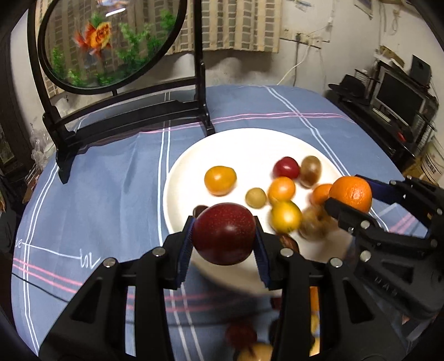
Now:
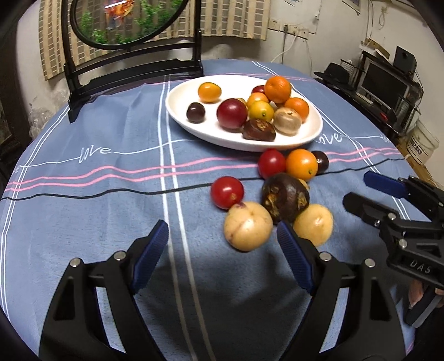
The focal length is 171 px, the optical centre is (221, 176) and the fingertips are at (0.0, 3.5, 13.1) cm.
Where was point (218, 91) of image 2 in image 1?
[232, 179]
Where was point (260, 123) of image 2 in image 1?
[283, 248]
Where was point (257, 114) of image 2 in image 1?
[282, 226]
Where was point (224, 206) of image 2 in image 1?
[236, 346]
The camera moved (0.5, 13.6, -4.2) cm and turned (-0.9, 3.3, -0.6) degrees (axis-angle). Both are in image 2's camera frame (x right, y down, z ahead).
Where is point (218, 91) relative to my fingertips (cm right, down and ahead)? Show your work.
Match in image 1: (232, 179)
Lens distortion: too large to triangulate
Depth ≈ 26.4 cm
Right of the camera ≈ -0.5 cm
Down from the camera ≈ -14.3 cm
Offset = (right, down, depth) - fingertips = (-0.5, -14.3, 26.4) - (0.0, 3.5, 13.1) = (-0.5, -17.8, 13.3) cm
Between the fingers? no
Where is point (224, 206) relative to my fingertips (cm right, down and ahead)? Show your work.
Match in image 1: (236, 346)
Lens distortion: too large to triangulate
Depth ≈ 14.3 cm
Right of the camera = (x - centre x) × depth / focal length = (224 - 221) × 14.3 / 171 = 0.3 cm
Down from the camera = (y - centre y) × depth / focal length = (206 - 176) × 14.3 / 171 = 2.5 cm
Offset = (right, down, depth) - fingertips = (0.3, 2.5, 14.3) - (0.0, 3.5, 13.1) = (0.3, -1.0, 1.2) cm
Between the fingers? maybe
